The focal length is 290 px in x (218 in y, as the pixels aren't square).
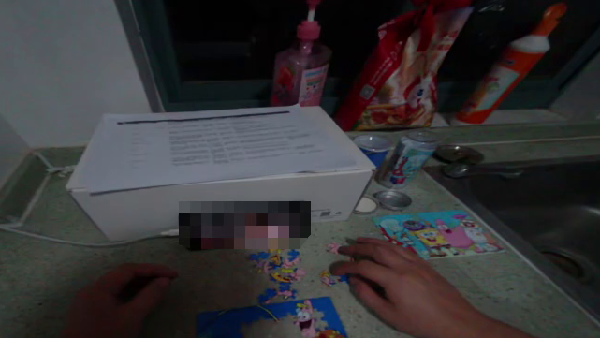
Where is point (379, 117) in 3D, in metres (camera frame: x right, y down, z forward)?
(0.140, -0.115, 0.592)

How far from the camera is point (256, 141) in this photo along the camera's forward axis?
15.72 inches

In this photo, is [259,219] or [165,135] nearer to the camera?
[259,219]

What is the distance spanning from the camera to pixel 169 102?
1.895ft

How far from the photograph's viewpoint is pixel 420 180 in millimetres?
549

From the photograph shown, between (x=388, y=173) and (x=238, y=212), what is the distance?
0.965 ft

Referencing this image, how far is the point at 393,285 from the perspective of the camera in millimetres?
280

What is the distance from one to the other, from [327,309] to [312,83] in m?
0.460

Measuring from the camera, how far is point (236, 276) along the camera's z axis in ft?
1.049

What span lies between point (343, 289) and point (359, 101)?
0.448m

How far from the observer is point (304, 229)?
0.364m

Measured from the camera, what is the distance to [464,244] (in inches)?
16.45

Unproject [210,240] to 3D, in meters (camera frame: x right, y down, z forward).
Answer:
(-0.109, 0.114, 0.330)

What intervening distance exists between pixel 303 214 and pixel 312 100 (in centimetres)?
30.8

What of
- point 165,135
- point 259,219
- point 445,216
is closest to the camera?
point 259,219

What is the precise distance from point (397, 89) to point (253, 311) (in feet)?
1.662

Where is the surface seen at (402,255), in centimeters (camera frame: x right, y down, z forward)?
(11.3, 12.7, 32.1)

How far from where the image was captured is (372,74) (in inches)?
22.45

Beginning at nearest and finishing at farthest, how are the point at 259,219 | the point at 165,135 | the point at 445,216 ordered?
the point at 259,219 < the point at 165,135 < the point at 445,216

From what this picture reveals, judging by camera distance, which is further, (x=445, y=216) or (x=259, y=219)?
(x=445, y=216)

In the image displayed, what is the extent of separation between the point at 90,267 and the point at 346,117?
0.579 m

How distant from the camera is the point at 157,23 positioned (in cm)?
51.5
